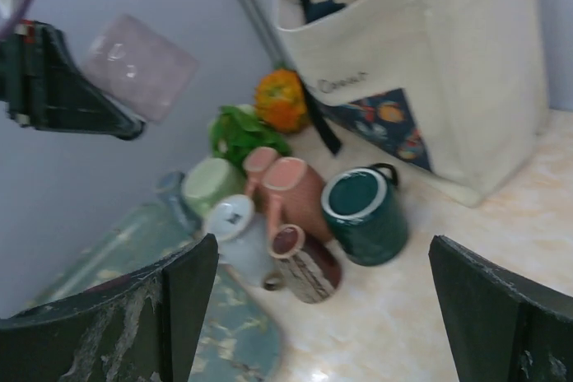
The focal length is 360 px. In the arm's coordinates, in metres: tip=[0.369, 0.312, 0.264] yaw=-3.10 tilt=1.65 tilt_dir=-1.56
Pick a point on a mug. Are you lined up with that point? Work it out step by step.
Mug: at (231, 230)
Where the gripper would land if lowered vertically: below the image
Error right in the image ≈ -0.172 m
Error up in the image ≈ 0.167 m
Image right, in the arm's axes = (cos(yaw), sin(yaw)) = (cos(-3.10), sin(-3.10)) = (-0.999, -0.042)
Image up, in the arm's axes = (-sin(yaw), cos(yaw)) = (0.042, -0.999)
Move = error right × image right + error up × image up = -0.172 × (-0.999, -0.042) + 0.167 × (0.042, -0.999) = (0.179, -0.160) m
New position = tip + move = (0.369, 0.312) + (0.179, -0.160) = (0.548, 0.152) m
Length of the move = √(0.179² + (-0.160)²) = 0.240 m
Lined up (within 0.02 m)? 0.240 ≥ 0.02, so no
